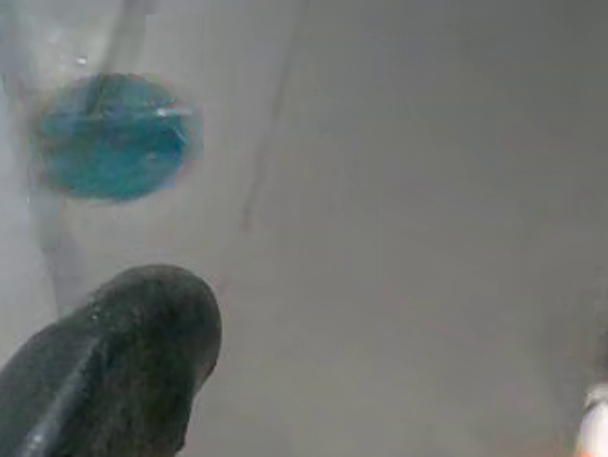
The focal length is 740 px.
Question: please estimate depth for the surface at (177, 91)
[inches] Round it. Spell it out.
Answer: Fifteen inches.

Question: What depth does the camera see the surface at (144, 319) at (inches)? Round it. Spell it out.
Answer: Three inches.

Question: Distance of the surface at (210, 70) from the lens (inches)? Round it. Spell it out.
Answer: Fifteen inches.

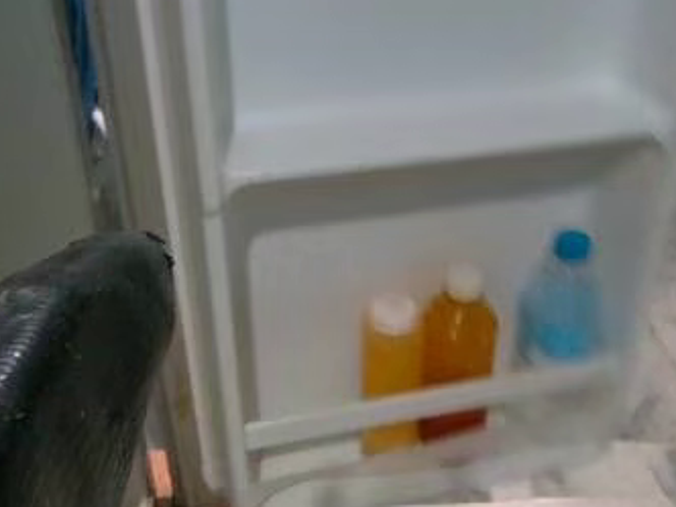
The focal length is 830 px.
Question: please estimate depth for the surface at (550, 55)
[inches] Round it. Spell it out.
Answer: Twenty-one inches.

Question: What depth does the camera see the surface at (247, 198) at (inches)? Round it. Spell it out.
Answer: Twenty-one inches.

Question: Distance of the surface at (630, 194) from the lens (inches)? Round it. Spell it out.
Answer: Twenty-three inches.

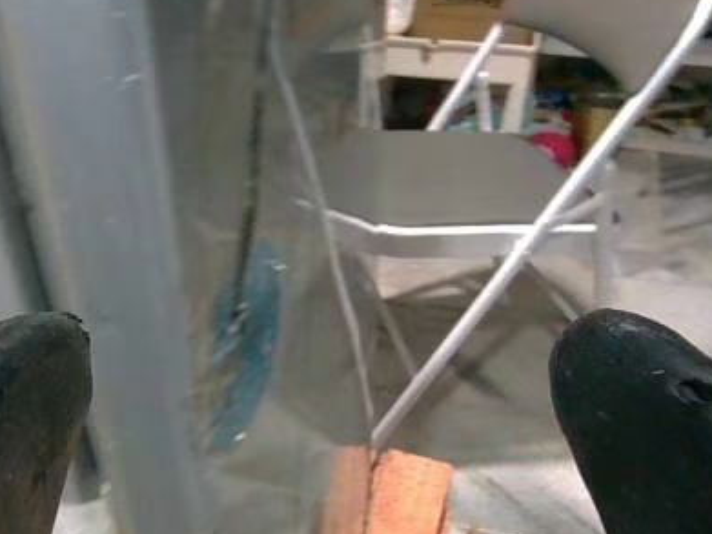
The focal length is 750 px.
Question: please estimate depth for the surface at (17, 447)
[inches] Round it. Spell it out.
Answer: Three inches.

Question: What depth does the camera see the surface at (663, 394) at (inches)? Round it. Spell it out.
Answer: Three inches.

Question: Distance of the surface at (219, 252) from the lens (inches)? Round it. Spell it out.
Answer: Nine inches.

